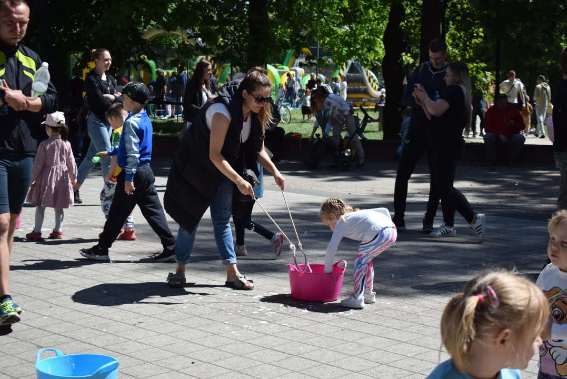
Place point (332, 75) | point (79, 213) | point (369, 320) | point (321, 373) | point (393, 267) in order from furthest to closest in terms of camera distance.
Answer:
point (332, 75) > point (79, 213) > point (393, 267) > point (369, 320) > point (321, 373)

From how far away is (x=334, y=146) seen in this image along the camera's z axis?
16.0m

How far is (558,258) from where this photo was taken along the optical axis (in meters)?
3.22

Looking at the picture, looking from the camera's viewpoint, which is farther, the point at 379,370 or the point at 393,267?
the point at 393,267

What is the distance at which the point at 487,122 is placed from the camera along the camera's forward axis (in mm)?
16516

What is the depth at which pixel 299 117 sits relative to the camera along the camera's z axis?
3597cm

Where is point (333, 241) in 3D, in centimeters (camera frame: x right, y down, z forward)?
(38, 39, 552)

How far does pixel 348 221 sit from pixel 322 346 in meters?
1.14

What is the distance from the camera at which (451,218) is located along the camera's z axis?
8.84 meters

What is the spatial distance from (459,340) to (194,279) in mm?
4732

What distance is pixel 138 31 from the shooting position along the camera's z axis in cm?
1762

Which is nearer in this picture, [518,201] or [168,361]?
[168,361]

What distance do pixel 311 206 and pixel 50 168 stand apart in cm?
417

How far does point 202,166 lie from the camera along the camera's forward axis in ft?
19.9

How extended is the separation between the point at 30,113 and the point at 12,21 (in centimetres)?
69

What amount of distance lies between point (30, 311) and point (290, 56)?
151 ft

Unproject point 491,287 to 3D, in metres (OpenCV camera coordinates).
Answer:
(0.62, 0.29, 2.19)

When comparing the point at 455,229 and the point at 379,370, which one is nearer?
the point at 379,370

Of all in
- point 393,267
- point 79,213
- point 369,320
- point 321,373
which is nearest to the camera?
point 321,373

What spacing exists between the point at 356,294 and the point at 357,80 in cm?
4161

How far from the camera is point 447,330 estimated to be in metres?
2.18

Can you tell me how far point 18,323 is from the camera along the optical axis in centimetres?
530

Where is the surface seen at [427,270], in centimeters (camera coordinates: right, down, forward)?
(138, 78, 704)
